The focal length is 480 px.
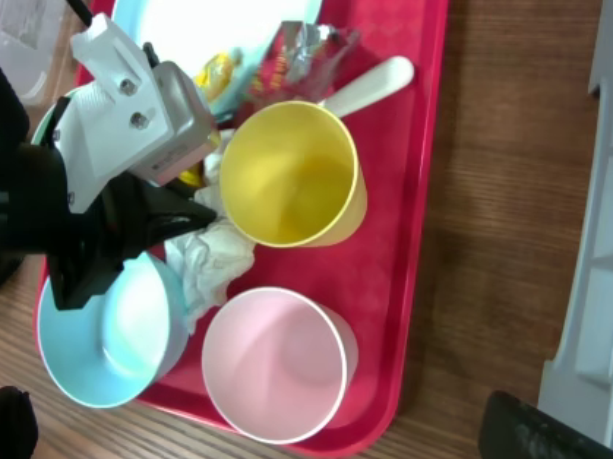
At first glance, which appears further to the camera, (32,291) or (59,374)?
(32,291)

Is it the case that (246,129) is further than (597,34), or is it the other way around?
(597,34)

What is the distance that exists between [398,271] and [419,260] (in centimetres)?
1.6

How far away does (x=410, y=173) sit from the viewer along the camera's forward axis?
0.308m

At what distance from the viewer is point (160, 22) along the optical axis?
1.281ft

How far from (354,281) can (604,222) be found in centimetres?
13.8

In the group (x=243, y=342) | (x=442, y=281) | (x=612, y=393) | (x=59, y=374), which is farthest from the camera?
(x=59, y=374)

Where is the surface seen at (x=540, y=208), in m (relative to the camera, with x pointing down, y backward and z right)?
(-0.012, -0.288, 0.133)

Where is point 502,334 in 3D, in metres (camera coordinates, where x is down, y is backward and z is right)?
(0.060, -0.284, 0.111)

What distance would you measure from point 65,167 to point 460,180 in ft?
0.741

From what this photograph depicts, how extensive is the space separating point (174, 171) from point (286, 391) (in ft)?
0.496

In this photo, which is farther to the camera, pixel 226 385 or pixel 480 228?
pixel 480 228

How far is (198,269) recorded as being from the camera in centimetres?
29.6

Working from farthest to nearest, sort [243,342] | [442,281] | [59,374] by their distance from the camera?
[59,374] → [442,281] → [243,342]

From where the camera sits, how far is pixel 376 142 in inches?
12.61

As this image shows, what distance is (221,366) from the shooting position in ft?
0.831

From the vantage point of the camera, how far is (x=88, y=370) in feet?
1.124

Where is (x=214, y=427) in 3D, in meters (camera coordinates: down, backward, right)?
(0.141, -0.329, -0.066)

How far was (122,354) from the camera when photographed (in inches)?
14.11

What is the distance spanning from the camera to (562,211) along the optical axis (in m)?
0.284

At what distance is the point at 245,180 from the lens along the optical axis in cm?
27.1

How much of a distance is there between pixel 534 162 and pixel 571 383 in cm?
12.9

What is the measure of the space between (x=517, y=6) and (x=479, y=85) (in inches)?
2.09
